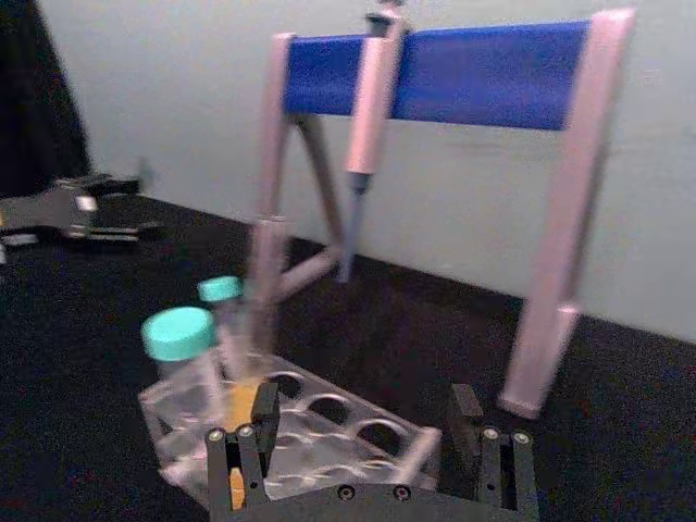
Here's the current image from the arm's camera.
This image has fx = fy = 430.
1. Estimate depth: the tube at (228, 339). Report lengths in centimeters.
Approximately 27.3 cm.
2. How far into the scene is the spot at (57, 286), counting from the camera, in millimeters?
Looks like 528 mm.
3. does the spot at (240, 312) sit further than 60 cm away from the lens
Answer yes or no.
no
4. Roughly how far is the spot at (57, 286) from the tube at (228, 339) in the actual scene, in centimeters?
That's roughly 38.2 cm.
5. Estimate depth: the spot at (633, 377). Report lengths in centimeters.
It's 35.6 cm away.
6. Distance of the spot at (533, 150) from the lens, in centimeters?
41.8 cm.
